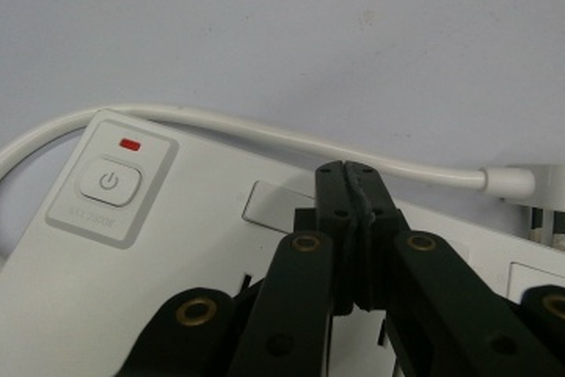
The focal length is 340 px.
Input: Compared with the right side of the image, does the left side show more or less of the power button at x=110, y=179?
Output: More
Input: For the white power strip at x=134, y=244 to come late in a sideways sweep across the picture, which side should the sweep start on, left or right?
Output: Right
